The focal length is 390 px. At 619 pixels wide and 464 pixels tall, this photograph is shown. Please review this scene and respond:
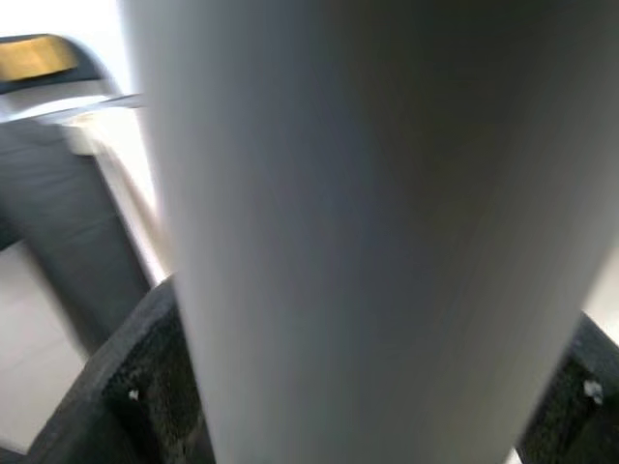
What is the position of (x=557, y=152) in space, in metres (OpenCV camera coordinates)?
(0.028, -0.009, 0.044)

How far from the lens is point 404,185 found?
4.3 centimetres

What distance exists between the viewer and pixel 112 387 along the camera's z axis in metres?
0.058

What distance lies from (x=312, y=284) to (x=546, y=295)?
34 millimetres

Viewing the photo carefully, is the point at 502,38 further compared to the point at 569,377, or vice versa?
the point at 569,377

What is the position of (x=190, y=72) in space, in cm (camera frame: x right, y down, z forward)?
(-1.3, -1.7, 4.3)

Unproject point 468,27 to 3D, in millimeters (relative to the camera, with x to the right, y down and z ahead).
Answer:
(15, -19, 36)

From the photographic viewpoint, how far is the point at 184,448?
2.69 inches

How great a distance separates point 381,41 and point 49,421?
0.215ft

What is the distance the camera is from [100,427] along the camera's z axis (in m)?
0.056

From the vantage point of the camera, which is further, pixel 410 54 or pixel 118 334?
pixel 118 334

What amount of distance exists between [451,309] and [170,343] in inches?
1.76

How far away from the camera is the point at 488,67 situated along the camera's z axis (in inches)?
1.51

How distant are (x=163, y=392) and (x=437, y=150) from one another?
0.187 ft

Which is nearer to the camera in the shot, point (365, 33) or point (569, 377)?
point (365, 33)

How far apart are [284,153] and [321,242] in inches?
0.45

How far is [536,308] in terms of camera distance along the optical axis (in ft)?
0.184

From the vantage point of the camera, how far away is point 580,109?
0.043 metres

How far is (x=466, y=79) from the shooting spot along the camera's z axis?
1.52 inches

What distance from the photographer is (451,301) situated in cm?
5.1

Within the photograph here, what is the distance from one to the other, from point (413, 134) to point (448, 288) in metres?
0.021
